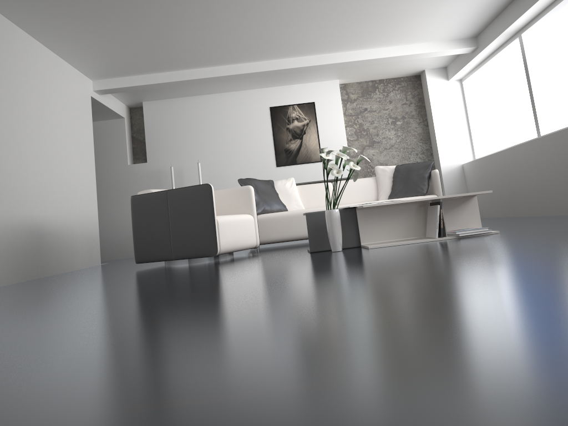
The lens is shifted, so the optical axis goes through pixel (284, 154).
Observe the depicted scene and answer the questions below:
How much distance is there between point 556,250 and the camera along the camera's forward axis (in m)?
2.10

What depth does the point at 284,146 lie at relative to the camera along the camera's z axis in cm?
794

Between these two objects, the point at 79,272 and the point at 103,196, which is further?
the point at 103,196

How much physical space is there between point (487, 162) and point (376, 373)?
22.1 ft

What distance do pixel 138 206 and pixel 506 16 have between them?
15.6ft

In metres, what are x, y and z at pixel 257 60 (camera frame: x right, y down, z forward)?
(-0.36, -1.29, 6.72)

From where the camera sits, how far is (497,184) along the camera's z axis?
6659mm

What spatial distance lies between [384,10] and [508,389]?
5.35m

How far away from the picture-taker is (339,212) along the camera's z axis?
12.1 feet

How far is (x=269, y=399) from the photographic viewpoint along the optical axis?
700 mm

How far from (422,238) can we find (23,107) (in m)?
3.95

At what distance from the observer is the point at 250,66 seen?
22.2ft

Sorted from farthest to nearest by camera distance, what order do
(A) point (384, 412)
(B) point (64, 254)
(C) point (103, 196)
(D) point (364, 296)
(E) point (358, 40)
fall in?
(C) point (103, 196) > (E) point (358, 40) > (B) point (64, 254) > (D) point (364, 296) > (A) point (384, 412)

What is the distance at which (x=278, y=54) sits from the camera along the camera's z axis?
6551 millimetres

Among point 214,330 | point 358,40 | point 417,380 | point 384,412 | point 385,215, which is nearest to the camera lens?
point 384,412

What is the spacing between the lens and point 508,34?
6.10m

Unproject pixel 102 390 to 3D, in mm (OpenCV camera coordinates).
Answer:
(-310, 403, 833)

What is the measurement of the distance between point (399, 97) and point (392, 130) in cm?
59

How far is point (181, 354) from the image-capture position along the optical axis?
1.03 metres

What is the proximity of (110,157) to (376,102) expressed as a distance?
452 centimetres

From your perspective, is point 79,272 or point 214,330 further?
point 79,272

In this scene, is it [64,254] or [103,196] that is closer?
[64,254]

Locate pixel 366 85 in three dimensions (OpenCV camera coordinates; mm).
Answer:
(1409, -1175, 8356)
